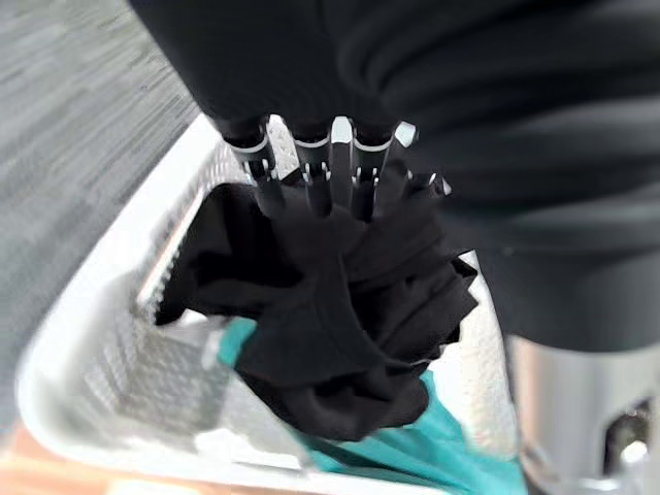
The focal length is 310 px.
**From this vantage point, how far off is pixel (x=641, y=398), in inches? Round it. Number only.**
3

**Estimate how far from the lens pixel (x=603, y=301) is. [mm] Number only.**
59

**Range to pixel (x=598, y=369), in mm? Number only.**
65

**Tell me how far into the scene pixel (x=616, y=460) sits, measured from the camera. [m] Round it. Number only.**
0.08

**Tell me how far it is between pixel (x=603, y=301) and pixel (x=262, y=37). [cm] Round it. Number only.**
8

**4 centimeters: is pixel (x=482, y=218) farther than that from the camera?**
Yes

